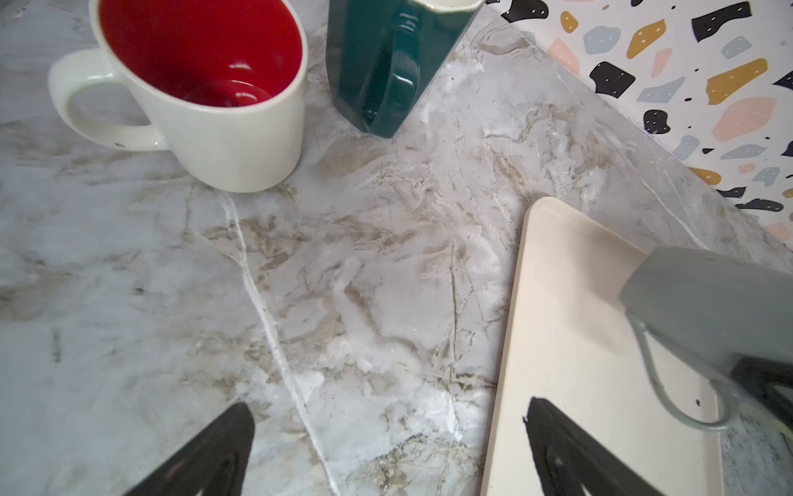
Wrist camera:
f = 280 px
Euclidean distance, fingertips → the red-lined mug near 223,128? (Unit: cm) 13.5 cm
